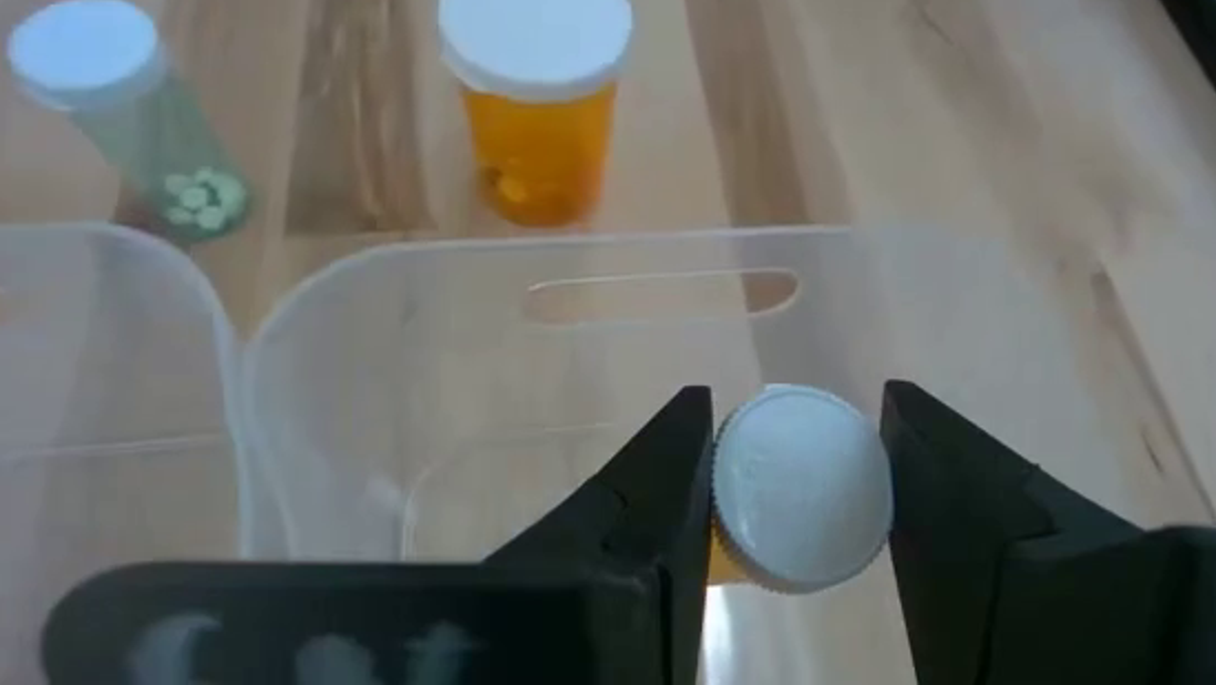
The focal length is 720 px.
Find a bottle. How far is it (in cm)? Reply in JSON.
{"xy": [91, 65], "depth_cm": 14.6}
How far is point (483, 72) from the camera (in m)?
0.159
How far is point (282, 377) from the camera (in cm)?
17.1
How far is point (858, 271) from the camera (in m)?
0.231
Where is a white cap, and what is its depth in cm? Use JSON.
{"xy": [534, 7], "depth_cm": 16.7}
